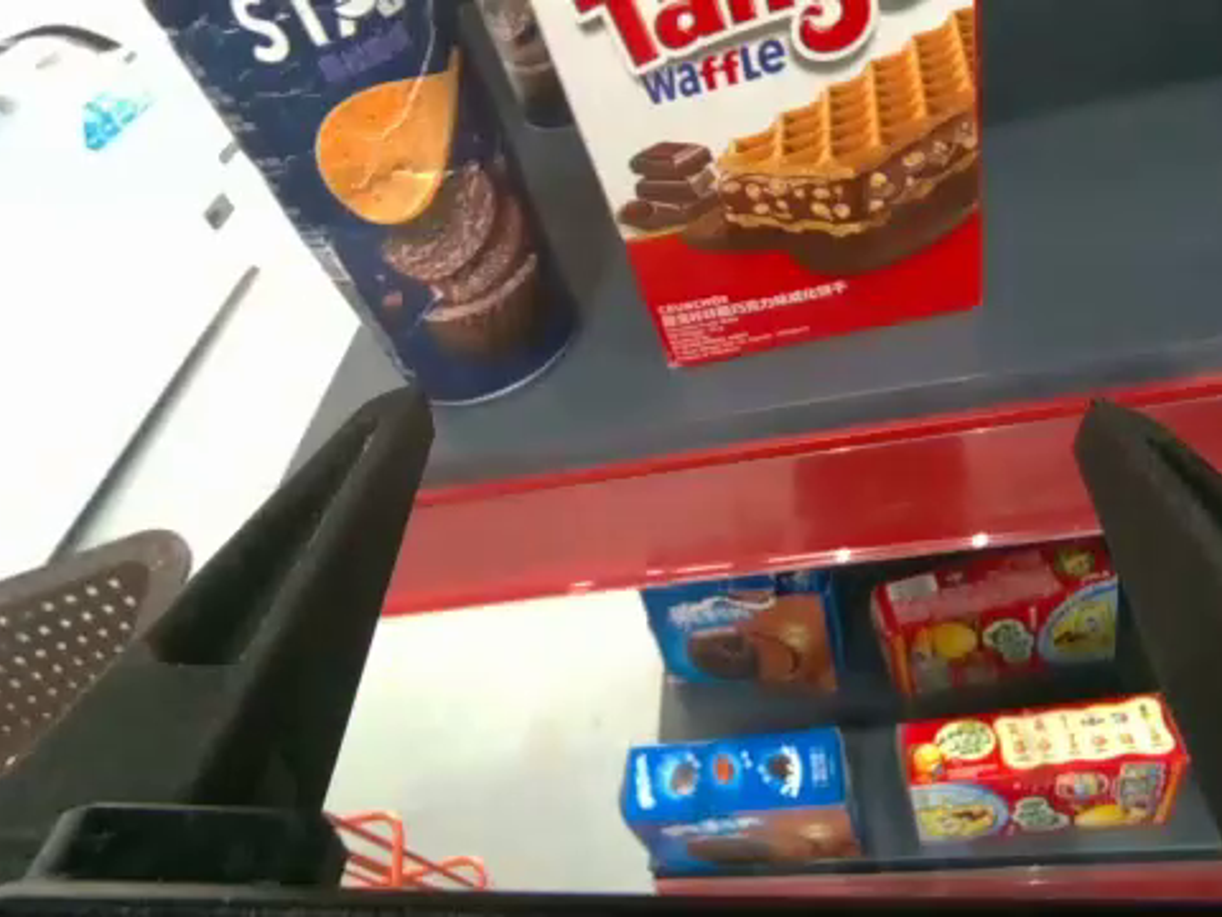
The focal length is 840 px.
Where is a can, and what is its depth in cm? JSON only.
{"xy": [350, 100], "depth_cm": 21.7}
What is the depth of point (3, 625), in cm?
44.8
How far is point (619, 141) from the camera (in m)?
0.21
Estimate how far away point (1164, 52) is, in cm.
31.0
